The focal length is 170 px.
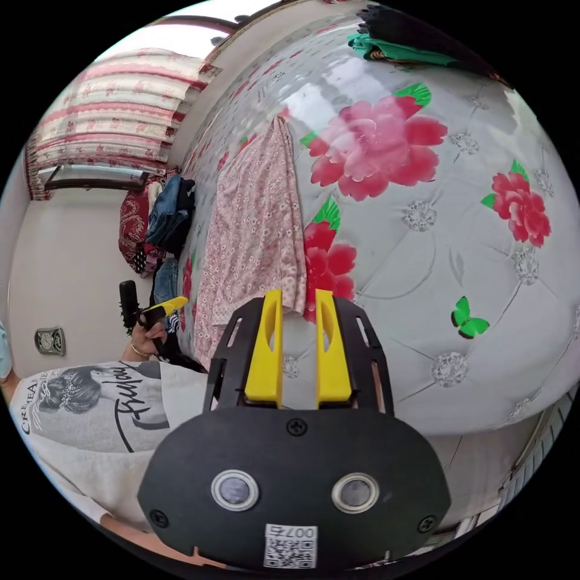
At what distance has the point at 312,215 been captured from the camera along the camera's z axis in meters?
0.210

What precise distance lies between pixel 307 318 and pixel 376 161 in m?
0.213

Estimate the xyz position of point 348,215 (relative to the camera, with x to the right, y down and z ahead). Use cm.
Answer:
(6.9, -9.1, 17.3)

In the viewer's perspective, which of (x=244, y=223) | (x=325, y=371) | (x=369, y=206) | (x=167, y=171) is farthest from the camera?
(x=167, y=171)

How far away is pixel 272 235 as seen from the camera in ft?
0.759

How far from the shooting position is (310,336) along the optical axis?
206mm

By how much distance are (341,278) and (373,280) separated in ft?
0.120

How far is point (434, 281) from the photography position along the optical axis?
0.113m

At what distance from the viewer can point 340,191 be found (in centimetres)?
18.1

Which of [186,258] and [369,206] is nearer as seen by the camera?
[369,206]

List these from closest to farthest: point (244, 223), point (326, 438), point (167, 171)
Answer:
1. point (326, 438)
2. point (244, 223)
3. point (167, 171)

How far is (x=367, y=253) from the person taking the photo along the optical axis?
0.516 feet

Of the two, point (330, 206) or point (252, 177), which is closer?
point (330, 206)

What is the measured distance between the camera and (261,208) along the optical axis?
250 mm

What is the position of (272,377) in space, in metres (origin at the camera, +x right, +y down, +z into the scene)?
(-0.006, 0.034, 0.066)

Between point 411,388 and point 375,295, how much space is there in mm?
96

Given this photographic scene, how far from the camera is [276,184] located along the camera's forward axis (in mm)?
226

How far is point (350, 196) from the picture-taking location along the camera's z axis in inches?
6.80

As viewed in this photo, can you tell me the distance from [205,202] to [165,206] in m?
0.220

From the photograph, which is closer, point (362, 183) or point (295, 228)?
point (362, 183)

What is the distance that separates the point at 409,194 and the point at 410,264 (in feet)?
0.246

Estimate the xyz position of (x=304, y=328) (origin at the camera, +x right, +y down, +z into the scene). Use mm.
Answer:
(21, 41, 213)
